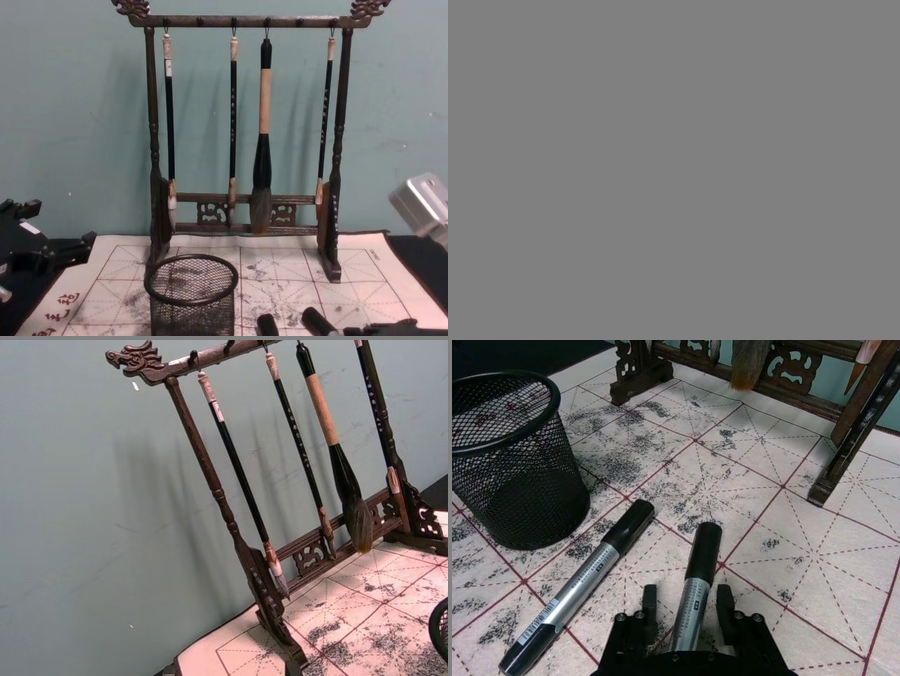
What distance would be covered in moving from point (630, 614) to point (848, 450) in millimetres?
202

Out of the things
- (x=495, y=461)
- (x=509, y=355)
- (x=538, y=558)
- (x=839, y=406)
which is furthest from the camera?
(x=509, y=355)

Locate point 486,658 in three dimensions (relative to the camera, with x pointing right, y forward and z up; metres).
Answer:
(-0.112, 0.163, -0.089)

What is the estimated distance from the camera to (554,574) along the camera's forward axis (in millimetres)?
198

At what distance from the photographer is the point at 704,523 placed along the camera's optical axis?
20.6 cm

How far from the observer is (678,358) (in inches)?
11.76

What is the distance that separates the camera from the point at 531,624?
162 mm

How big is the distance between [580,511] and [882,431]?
0.327 m

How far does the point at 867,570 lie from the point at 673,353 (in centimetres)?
27.8

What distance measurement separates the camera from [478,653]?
16.4cm

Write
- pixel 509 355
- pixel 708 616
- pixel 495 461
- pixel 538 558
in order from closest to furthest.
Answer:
1. pixel 495 461
2. pixel 708 616
3. pixel 538 558
4. pixel 509 355

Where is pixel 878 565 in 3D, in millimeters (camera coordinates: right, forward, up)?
(151, 201, -42)

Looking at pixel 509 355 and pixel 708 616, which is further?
pixel 509 355

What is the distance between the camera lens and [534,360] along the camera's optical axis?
0.422m

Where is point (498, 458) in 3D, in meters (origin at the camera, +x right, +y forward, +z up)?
(-0.095, 0.147, 0.027)

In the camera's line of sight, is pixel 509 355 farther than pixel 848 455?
Yes

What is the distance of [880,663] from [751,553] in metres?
0.098

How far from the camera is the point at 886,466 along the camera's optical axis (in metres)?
0.268

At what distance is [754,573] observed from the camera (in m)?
0.199

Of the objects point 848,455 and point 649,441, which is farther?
point 649,441

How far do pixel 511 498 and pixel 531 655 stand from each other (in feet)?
0.305

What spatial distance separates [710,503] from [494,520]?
0.163 m

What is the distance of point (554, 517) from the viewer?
0.199 m
